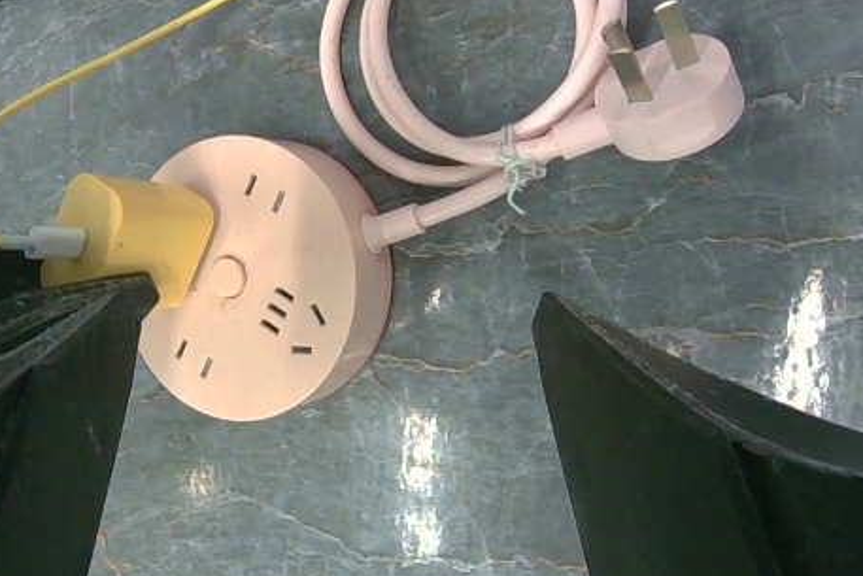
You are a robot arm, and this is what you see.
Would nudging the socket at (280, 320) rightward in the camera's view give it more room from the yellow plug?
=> Yes
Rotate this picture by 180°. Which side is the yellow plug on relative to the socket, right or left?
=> Right
